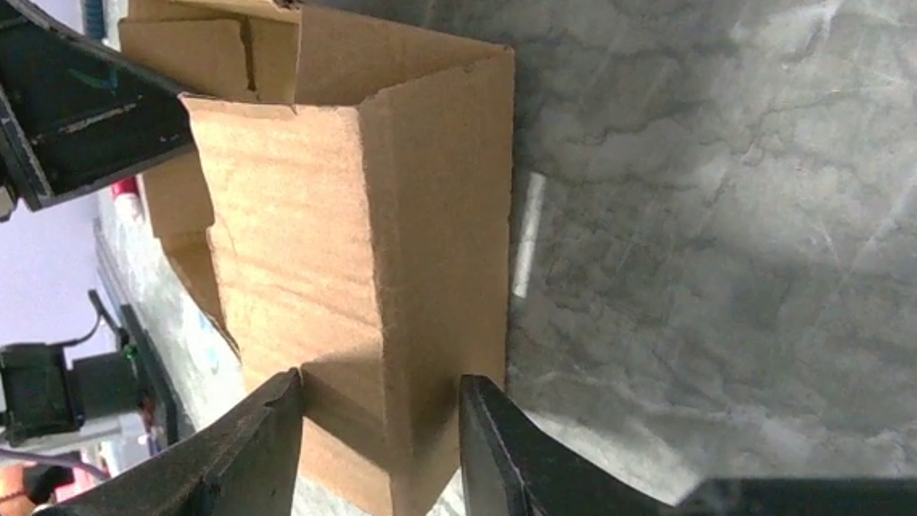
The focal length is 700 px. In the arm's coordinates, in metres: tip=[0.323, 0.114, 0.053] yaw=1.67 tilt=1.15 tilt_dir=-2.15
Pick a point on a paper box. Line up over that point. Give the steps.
Paper box: at (332, 209)
Spot straight below the gripper: (381, 389)
Error right in the image ~ 0.009 m (measured parallel to the ground, though from here the point appears left of the landing spot)
Error up in the image ~ 0.040 m
Image right, in the arm's axes = (cos(yaw), sin(yaw)) = (cos(1.67), sin(1.67)) = (-0.099, 0.995)
Image up, in the arm's axes = (-sin(yaw), cos(yaw)) = (-0.995, -0.099)
Move = error right * image right + error up * image up = 0.009 * (-0.099, 0.995) + 0.040 * (-0.995, -0.099) = (-0.041, 0.005) m
Target = tip + move = (0.323, 0.114) + (-0.041, 0.005) = (0.282, 0.119) m
Distance to move = sqrt((-0.041)**2 + 0.005**2) = 0.041 m
Lined up before moving (within 0.02 m)? 0.041 >= 0.02, so no
